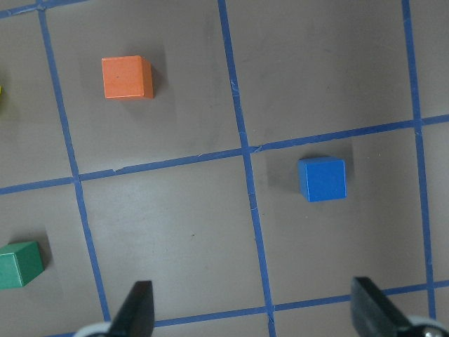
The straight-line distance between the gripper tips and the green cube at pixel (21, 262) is 16 in.
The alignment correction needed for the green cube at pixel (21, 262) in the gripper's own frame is 11 in left and 4 in down.
